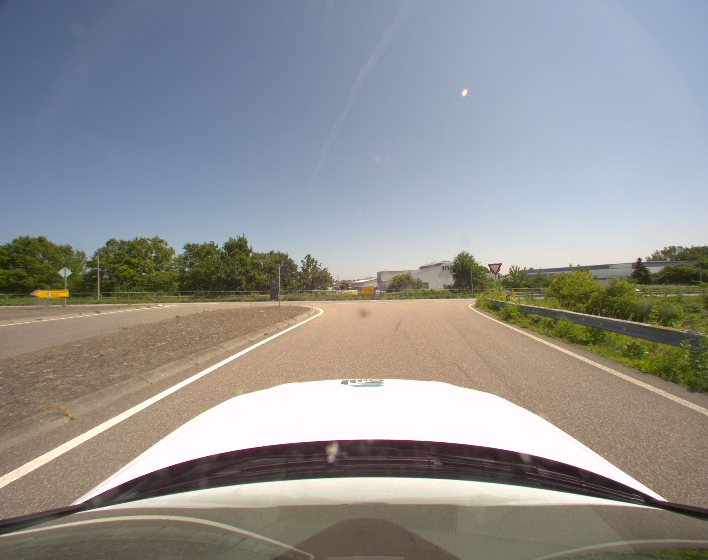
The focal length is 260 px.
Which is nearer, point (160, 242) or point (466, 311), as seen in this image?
point (466, 311)

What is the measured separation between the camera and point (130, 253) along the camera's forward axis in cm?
3775

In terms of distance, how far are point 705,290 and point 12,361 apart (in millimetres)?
43900

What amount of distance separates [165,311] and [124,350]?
1299cm

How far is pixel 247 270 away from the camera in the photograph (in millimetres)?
37211

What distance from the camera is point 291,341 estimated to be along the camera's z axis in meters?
6.91

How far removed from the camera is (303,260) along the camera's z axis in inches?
1582

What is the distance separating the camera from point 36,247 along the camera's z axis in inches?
1370

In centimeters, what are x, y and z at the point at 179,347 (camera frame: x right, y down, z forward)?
(-398, 150, 586)

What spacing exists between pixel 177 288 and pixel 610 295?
42.7 m

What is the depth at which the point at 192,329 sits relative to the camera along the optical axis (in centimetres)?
814

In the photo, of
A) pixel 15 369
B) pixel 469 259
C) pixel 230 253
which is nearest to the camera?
pixel 15 369

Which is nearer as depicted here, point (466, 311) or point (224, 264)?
point (466, 311)

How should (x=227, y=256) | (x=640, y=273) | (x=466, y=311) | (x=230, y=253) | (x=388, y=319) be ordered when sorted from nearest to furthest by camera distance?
(x=388, y=319) → (x=466, y=311) → (x=227, y=256) → (x=230, y=253) → (x=640, y=273)

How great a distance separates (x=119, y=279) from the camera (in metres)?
37.1

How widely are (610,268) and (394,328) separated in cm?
9620

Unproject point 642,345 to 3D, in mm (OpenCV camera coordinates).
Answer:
(5581, 1300, 5214)

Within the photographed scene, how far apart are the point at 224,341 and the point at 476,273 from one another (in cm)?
4062

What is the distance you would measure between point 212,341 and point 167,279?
36257 mm

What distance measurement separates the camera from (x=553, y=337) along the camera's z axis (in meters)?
7.11

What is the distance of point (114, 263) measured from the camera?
129ft

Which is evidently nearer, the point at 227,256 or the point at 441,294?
the point at 227,256

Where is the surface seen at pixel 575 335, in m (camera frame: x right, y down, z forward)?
(5.40, 1.41, 6.62)
